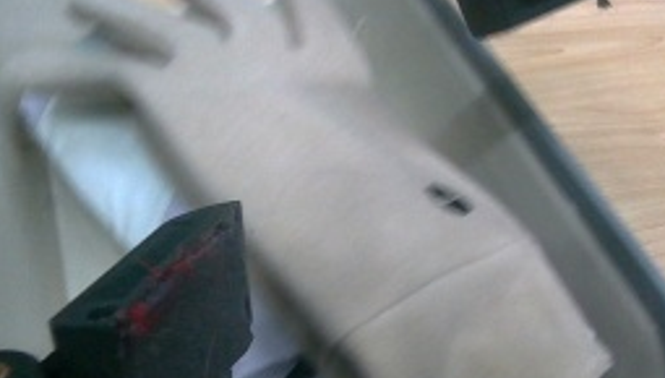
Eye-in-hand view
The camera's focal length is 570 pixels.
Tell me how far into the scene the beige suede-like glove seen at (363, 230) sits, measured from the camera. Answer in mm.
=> That's 161 mm.
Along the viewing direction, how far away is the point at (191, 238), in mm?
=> It's about 82 mm away.
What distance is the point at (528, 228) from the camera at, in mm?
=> Depth: 206 mm.
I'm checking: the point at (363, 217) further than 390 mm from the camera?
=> no
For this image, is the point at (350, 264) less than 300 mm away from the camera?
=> yes
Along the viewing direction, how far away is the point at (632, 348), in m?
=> About 0.165 m from the camera.
